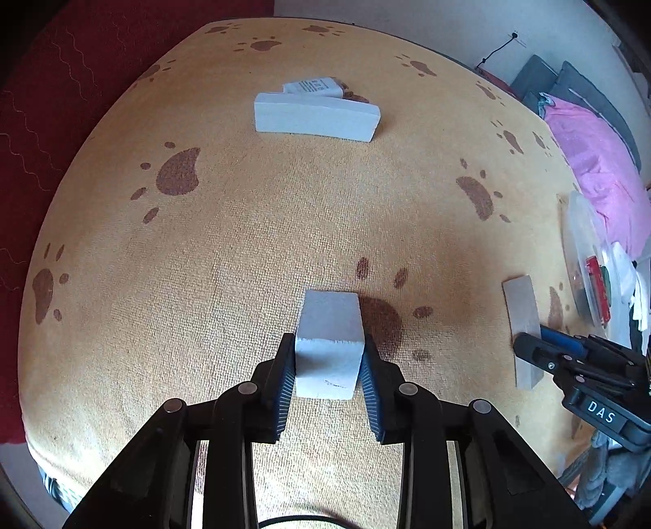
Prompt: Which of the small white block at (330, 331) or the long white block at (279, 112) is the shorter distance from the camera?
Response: small white block

